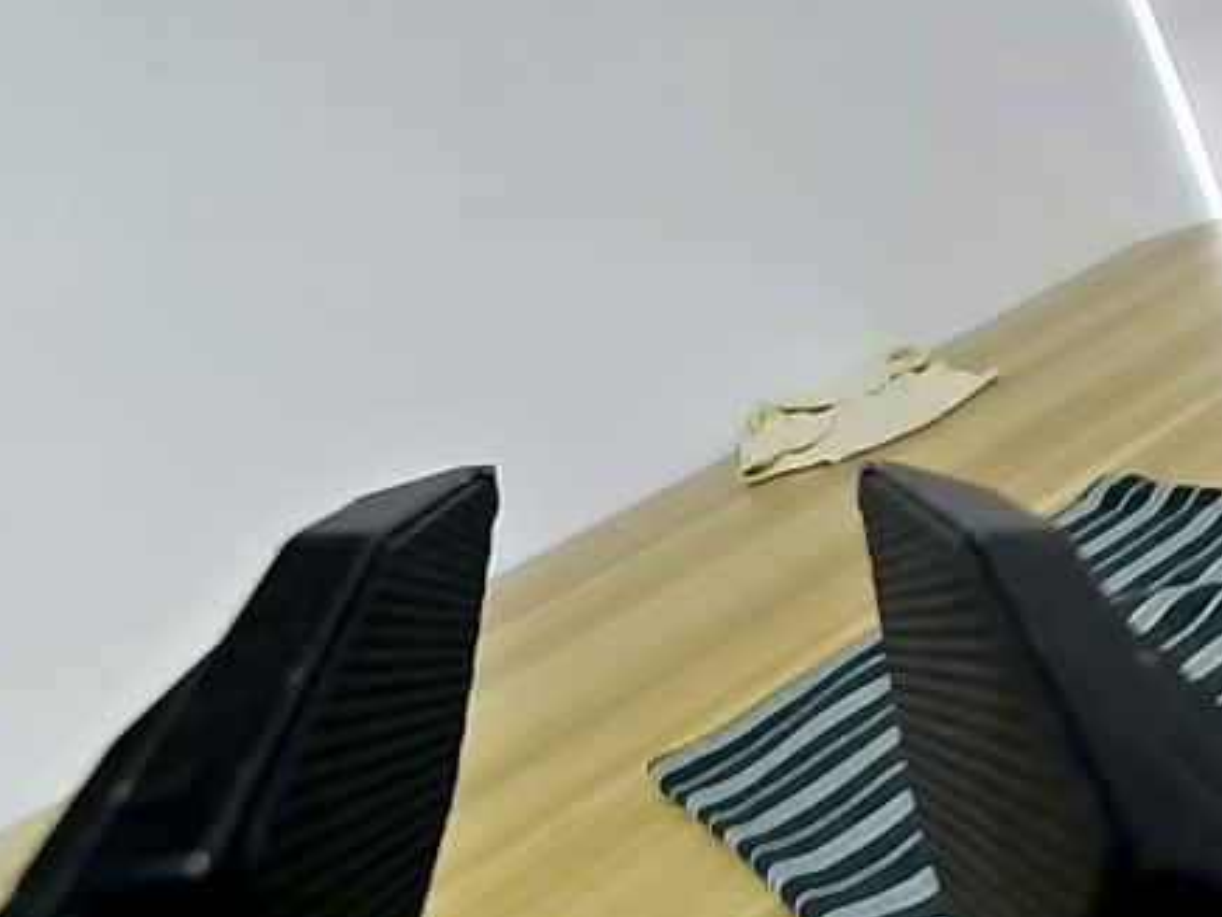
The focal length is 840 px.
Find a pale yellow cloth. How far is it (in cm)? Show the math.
Pixel: (909, 388)
Edges: (742, 458), (953, 368)
Size in the image = √((953 - 742)² + (458 - 368)²) = 229 px
Physical size ≈ 20.5 cm
Distance = focal length · physical size / size in the image = 840 · 20.5 / 229 = 75.2 cm
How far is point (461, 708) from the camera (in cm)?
8.6
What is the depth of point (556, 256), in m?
0.737
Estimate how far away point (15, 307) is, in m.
0.623
